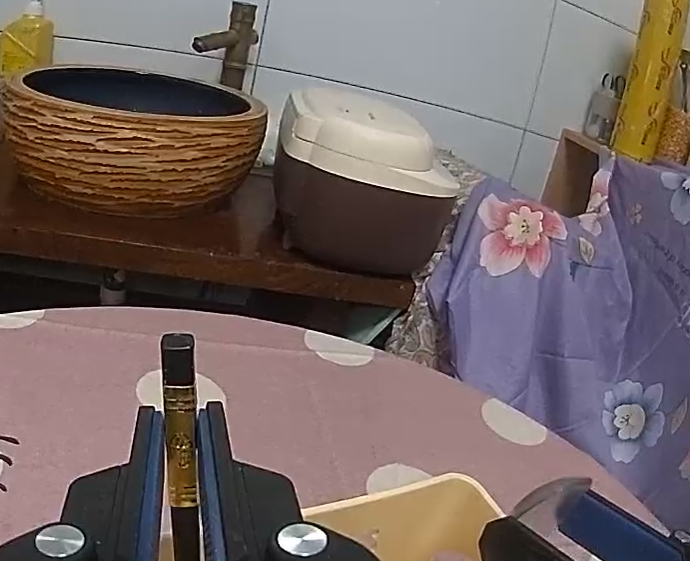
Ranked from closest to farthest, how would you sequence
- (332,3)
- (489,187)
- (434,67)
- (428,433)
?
(428,433)
(489,187)
(332,3)
(434,67)

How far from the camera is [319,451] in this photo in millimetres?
454

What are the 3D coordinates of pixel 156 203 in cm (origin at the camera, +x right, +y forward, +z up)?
(-23.3, 73.2, 9.6)

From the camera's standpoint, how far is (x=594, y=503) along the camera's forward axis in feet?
0.617

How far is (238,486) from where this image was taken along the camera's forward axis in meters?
0.094

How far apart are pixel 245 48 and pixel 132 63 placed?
21.7 centimetres

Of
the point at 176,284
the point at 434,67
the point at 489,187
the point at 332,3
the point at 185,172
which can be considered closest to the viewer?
the point at 185,172

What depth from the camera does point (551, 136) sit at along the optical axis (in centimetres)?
129.1

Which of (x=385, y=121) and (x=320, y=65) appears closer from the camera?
(x=385, y=121)

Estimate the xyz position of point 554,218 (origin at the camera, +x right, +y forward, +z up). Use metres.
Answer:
(0.302, 0.835, 0.083)

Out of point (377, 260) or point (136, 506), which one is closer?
point (136, 506)

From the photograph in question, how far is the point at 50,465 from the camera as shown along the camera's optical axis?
35.2 cm

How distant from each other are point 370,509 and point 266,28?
100.7 cm

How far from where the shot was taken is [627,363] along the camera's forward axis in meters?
0.974

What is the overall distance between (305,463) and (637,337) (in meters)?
0.758

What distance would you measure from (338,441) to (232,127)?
43.8 centimetres

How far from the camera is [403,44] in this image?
1124 mm

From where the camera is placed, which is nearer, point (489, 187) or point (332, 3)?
point (489, 187)

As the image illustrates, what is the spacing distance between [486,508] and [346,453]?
251 millimetres

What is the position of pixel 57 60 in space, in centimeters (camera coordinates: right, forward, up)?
(-50.3, 96.8, 40.4)

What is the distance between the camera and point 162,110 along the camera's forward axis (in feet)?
3.149

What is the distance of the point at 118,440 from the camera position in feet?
1.295

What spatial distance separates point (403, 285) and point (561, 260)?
23.2 centimetres
